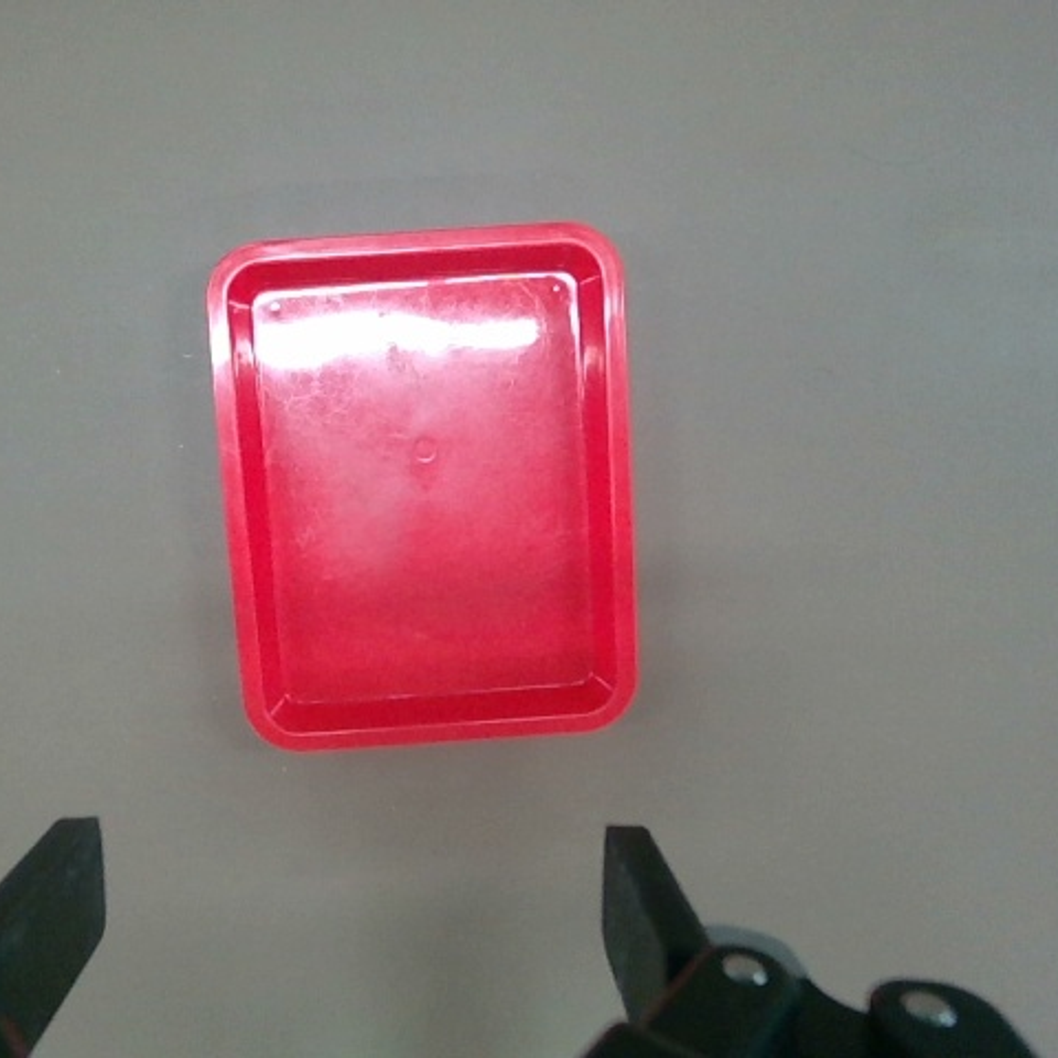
- width of the plain red tray seen at [424, 384]: 262 millimetres
- estimated depth of the plain red tray seen at [424, 384]: 575 millimetres
